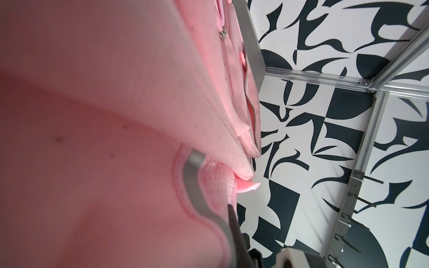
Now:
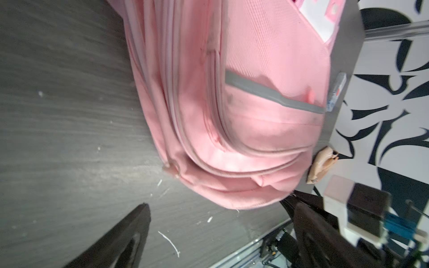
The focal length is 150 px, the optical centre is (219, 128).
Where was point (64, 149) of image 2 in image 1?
out of view
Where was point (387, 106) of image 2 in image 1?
[277, 130]
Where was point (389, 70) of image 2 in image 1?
[279, 102]
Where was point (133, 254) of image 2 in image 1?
on the gripper
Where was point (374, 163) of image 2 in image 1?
[267, 177]
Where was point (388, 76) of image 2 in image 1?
[279, 107]
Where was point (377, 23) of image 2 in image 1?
[273, 63]
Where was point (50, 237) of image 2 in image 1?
out of view
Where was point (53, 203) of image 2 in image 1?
out of view
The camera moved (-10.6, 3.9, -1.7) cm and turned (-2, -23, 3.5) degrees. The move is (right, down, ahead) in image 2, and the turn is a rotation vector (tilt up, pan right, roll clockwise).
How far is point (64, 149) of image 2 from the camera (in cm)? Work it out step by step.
In image 1: out of view, so can't triangulate
Depth by eye ≈ 13.3 cm
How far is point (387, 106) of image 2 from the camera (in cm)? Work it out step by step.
In image 1: (277, 130)
Lens distortion: small
Corrected for the turn = (277, 130) rotated by (2, 23, -3.5) degrees = (364, 118)
Disparity in x = 364 - 387 = -23 px
Pixels from centre = 364 - 219 = 145 px
Depth = (focal length · move right - pixels from centre · move ahead) / disparity = (150 · (-10.6) - 145 · (-1.7)) / (-23) = (-1590 - (-246.5)) / (-23) = -1343.5 / (-23) = 58.4 cm
